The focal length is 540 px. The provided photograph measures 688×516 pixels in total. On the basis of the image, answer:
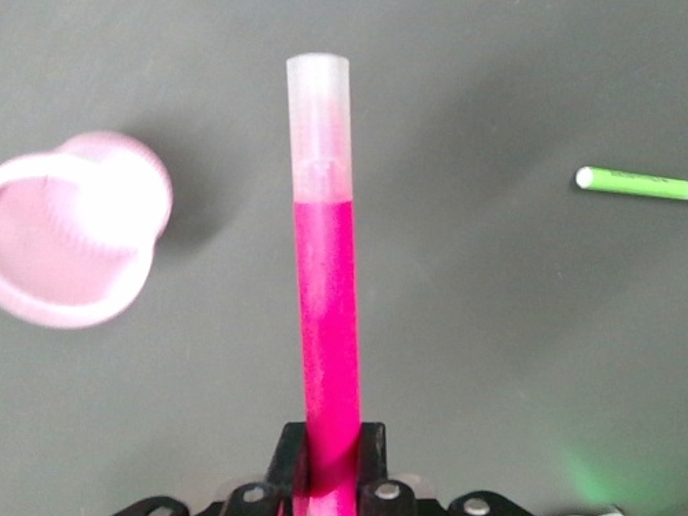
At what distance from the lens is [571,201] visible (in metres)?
0.42

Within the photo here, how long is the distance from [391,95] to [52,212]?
0.24 m

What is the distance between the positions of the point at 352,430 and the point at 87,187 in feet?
0.98

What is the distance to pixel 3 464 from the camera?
1.448 feet

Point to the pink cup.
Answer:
(63,229)

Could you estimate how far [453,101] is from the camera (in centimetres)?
38.3

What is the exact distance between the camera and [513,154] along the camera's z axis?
404 mm

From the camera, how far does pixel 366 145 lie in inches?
15.22

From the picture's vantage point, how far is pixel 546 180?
1.363 feet

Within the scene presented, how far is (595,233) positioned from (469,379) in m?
0.17

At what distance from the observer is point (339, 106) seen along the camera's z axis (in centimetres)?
13.2

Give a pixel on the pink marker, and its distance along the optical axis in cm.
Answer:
(325, 311), 13.6 cm

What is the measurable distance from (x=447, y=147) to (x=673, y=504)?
51.1 cm

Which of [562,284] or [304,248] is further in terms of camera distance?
[562,284]

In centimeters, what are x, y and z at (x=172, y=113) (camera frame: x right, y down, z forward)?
(-11.3, -9.6, 36.2)

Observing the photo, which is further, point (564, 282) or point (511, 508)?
point (564, 282)

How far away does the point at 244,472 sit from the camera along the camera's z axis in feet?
1.57

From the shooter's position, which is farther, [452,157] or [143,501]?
[452,157]

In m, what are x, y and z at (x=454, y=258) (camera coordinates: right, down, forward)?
(0.090, 0.000, 0.429)
